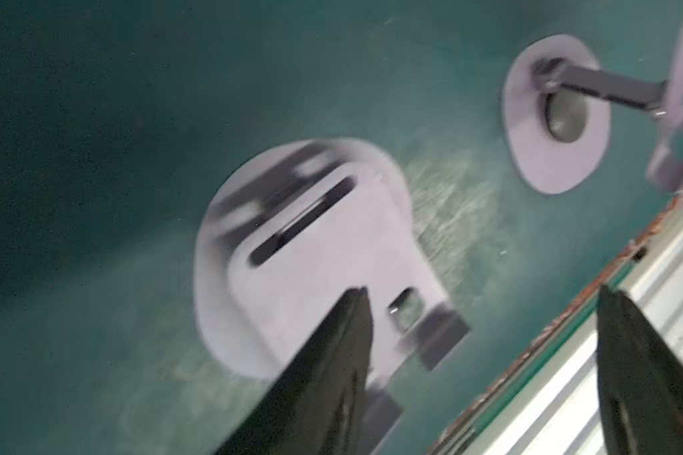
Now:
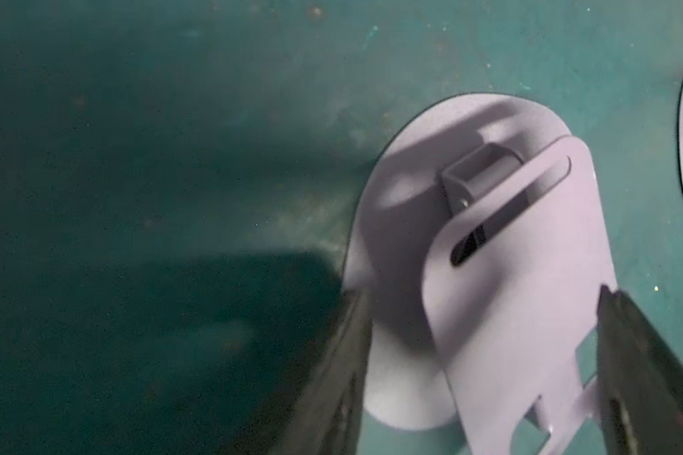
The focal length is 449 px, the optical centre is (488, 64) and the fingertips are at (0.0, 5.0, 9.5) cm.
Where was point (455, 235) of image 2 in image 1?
[251, 246]
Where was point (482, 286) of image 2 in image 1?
[279, 279]
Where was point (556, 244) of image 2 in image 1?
[348, 242]
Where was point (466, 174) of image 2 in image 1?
[273, 203]
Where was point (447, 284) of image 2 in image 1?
[248, 279]
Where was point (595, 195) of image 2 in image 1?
[393, 196]
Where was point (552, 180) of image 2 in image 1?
[339, 194]
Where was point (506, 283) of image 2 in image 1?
[302, 275]
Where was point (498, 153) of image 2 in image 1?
[300, 184]
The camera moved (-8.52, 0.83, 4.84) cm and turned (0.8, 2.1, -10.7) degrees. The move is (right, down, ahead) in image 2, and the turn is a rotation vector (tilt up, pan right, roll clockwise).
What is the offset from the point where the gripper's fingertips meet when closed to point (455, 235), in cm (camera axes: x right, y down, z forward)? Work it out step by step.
In image 1: (251, 246)
Lens distortion: small
Corrected for the turn = (251, 246) rotated by (-0.8, -2.1, 10.7) degrees = (197, 207)
Parallax in x = 197 - 455 = -258 px
Pixels from centre = 197 - 488 = -291 px
Depth = (focal length * move right - pixels from centre * move ahead) / parallax = (449 * (-8.52) - (-291) * 4.84) / (-258) = (-3825.48 - (-1408.44)) / (-258) = -2417.04 / (-258) = 9.4 cm
Right of the camera ~ -0.7 cm
Down from the camera ~ 3.3 cm
Offset = (right, down, depth) - fingertips = (-0.7, 3.3, 9.4) - (0.0, 5.0, 9.5) = (-0.7, -1.7, -0.1) cm
If I closed now, would that point be between the fingertips? maybe
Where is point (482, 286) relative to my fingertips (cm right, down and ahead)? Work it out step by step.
In image 1: (279, 279)
Lens distortion: small
Corrected for the turn = (279, 279) rotated by (-0.8, -2.1, 10.7) degrees = (219, 246)
Parallax in x = 219 - 482 = -263 px
Pixels from centre = 219 - 488 = -269 px
Depth = (focal length * move right - pixels from centre * move ahead) / parallax = (449 * (-8.52) - (-269) * 4.84) / (-263) = (-3825.48 - (-1301.96)) / (-263) = -2523.52 / (-263) = 9.6 cm
Right of the camera ~ -0.1 cm
Down from the camera ~ 4.5 cm
Offset = (right, down, depth) - fingertips = (-0.1, 4.5, 9.6) - (0.0, 5.0, 9.5) = (-0.1, -0.5, 0.1) cm
If I closed now, would that point be between the fingertips? yes
